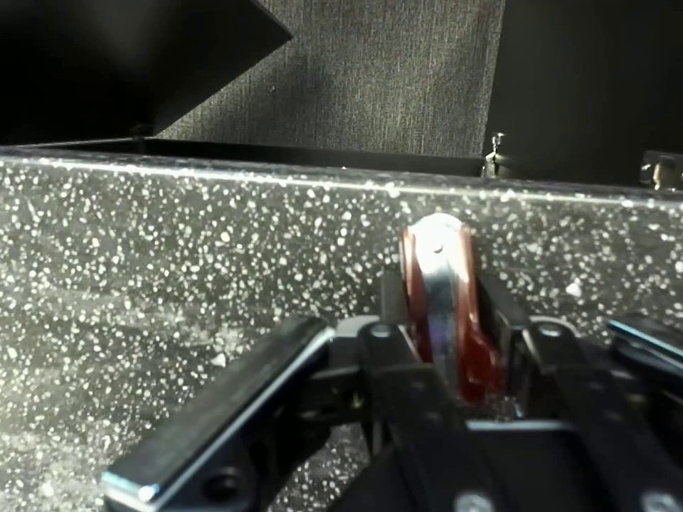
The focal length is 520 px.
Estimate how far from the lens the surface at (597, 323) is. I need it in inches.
6.7 in
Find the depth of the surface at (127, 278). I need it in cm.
18.4 cm
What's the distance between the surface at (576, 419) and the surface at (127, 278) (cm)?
14.9 cm
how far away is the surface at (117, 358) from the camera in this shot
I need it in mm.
192 mm
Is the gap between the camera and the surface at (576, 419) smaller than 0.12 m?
Yep
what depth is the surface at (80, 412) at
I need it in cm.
19.9 cm
